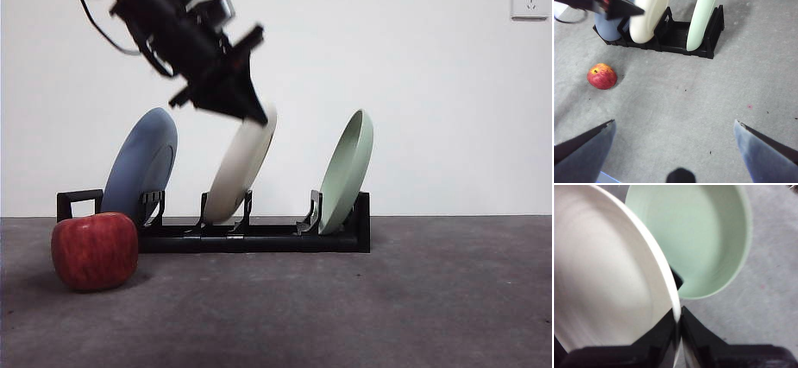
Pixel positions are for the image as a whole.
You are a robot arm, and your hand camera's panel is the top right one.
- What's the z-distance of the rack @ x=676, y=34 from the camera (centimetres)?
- 54.4 centimetres
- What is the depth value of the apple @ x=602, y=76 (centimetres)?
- 47.4 centimetres
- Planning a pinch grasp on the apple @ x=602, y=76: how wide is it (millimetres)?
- 76 millimetres
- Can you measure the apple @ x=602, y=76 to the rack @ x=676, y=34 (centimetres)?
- 25.5 centimetres
